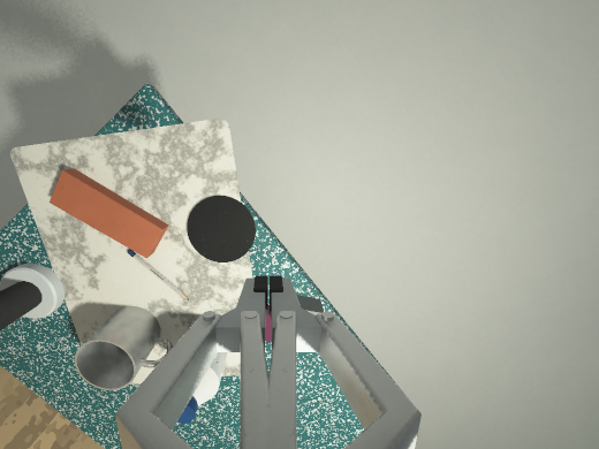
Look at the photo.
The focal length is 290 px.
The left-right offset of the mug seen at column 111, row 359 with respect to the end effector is 0.25 m to the left.
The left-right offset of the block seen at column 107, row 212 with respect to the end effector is 0.22 m to the left.
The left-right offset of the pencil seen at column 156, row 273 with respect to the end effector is 0.18 m to the left.
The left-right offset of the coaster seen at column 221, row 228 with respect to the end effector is 0.07 m to the left.
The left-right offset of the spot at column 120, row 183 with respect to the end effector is 0.21 m to the left.
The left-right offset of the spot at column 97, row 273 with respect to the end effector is 0.27 m to the left.
